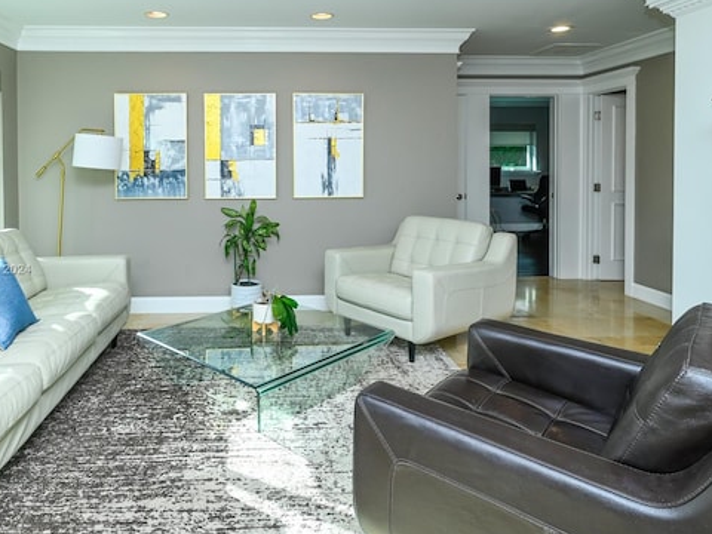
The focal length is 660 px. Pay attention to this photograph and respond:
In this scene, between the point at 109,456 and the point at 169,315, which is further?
the point at 169,315

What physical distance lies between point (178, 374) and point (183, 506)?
1611mm

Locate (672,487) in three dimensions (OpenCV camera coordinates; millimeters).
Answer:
(599, 418, 1284)

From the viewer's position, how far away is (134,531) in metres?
2.04

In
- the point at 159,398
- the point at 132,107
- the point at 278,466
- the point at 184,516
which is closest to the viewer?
the point at 184,516

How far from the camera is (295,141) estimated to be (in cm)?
557

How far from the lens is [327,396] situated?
11.2ft

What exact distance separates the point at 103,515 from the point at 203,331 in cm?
145

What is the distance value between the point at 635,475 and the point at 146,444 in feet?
6.73

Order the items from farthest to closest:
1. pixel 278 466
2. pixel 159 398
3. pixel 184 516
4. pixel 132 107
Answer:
1. pixel 132 107
2. pixel 159 398
3. pixel 278 466
4. pixel 184 516

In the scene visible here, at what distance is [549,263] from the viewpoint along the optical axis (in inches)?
306

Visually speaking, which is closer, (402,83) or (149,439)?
(149,439)

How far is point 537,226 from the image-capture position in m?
11.1

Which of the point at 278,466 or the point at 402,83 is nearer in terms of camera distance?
the point at 278,466

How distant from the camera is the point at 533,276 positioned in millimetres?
7829

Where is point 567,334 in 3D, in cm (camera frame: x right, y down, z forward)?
(153, 49, 487)

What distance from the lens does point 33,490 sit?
7.56 feet

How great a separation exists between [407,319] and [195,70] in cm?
287

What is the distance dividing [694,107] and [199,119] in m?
3.63

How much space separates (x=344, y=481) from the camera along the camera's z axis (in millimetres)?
2445

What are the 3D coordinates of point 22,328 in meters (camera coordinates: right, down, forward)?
(-1.56, 0.29, 2.98)

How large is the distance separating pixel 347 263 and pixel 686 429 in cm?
357

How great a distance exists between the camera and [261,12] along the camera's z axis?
15.7 feet
